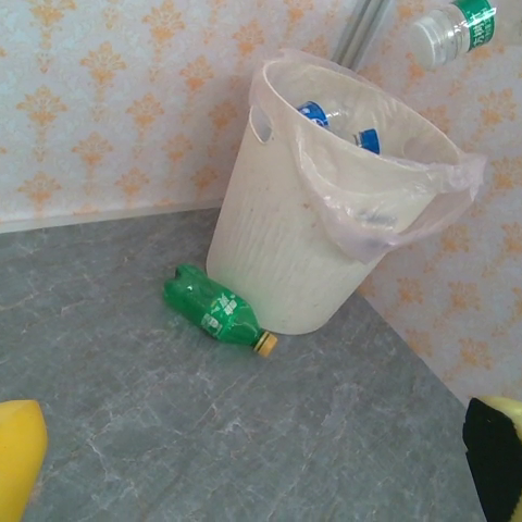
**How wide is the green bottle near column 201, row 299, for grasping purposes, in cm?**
5.9 centimeters

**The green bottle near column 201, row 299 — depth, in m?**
0.539 meters

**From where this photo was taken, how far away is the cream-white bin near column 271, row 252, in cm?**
52.4 centimeters

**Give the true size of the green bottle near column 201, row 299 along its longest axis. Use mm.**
157 millimeters

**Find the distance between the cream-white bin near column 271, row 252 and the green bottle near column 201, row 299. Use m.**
0.106 meters

